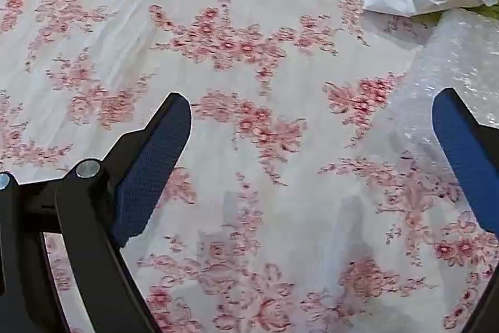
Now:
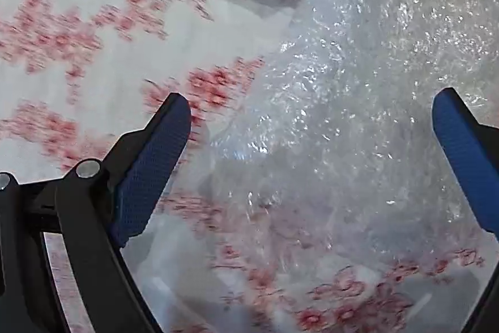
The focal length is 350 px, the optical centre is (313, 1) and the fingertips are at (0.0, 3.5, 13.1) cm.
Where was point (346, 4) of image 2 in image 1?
[456, 46]
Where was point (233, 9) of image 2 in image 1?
[383, 41]
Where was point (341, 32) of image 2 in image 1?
[454, 64]
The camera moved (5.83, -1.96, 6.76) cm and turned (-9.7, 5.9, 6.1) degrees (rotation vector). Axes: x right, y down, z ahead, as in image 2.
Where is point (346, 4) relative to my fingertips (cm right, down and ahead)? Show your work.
Same point in image 1: (456, 46)
Lens distortion: too large to triangulate
Depth by eye ~ 14.7 cm
Right of the camera = (x - centre x) * depth / focal length = (346 - 313) * 14.7 / 350 = 1.4 cm
Down from the camera = (y - centre y) * depth / focal length = (4 - 1) * 14.7 / 350 = 0.1 cm
Offset = (right, down, depth) - fingertips = (1.4, 0.1, 14.7) - (0.0, 3.5, 13.1) = (1.4, -3.4, 1.6) cm
Between the fingers? no
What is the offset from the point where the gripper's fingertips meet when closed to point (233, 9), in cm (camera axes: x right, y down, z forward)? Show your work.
Same point in image 1: (383, 41)
Lens distortion: small
Corrected for the turn = (383, 41) rotated by (9.7, -5.9, -6.1) degrees = (347, -24)
Shift in x = 347 - 233 = 114 px
Pixels from centre = 347 - 313 = 34 px
Depth = (focal length * move right - pixels from centre * move ahead) / shift = (350 * 5.83 - 34 * 6.76) / 114 = (2040.5 - 229.84) / 114 = 1810.66 / 114 = 15.9 cm
Right of the camera = (x - centre x) * depth / focal length = (233 - 313) * 15.9 / 350 = -3.6 cm
Down from the camera = (y - centre y) * depth / focal length = (9 - 1) * 15.9 / 350 = 0.4 cm
Offset = (right, down, depth) - fingertips = (-3.6, 0.4, 15.9) - (0.0, 3.5, 13.1) = (-3.6, -3.1, 2.8) cm
Between the fingers? no
